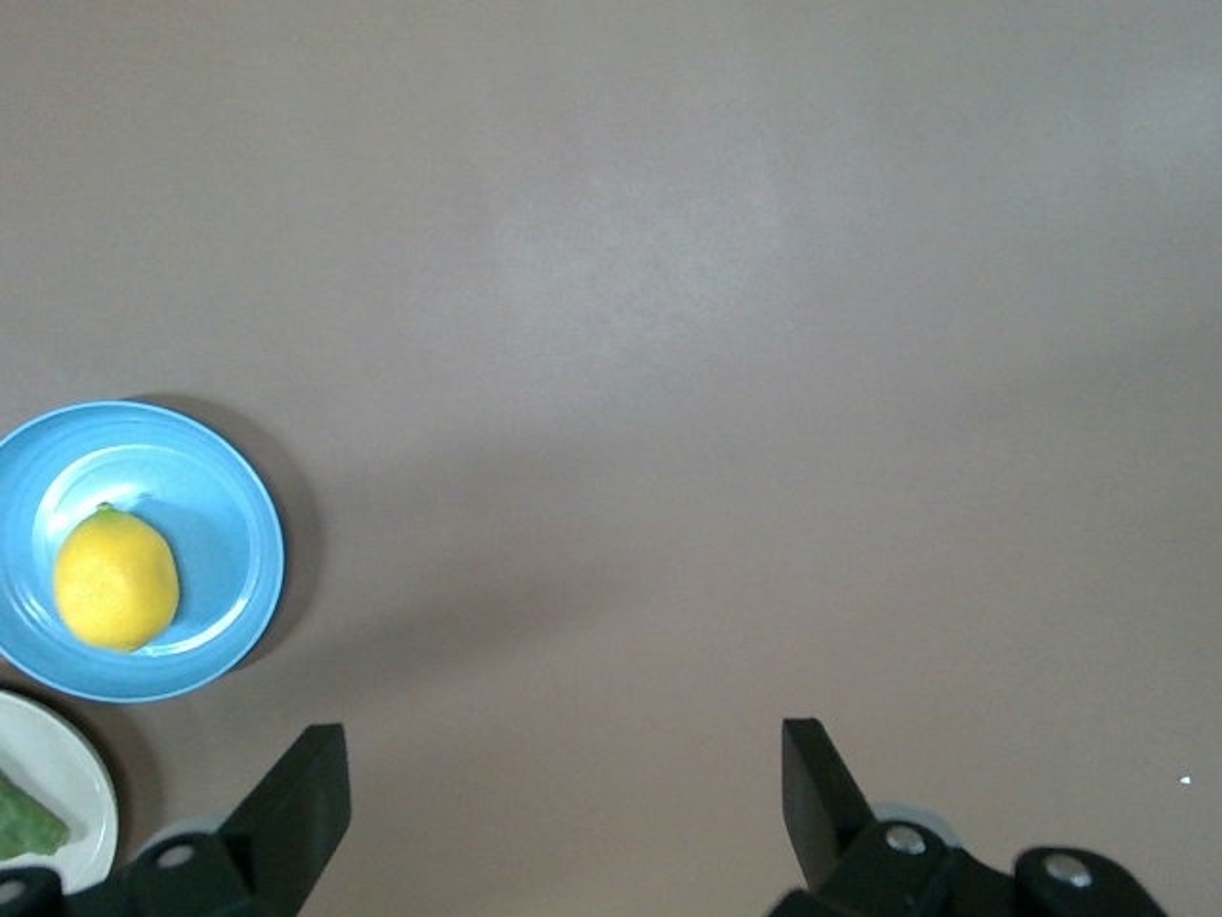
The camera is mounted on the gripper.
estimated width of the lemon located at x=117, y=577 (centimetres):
8
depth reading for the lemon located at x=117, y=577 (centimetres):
43
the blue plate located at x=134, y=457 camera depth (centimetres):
48
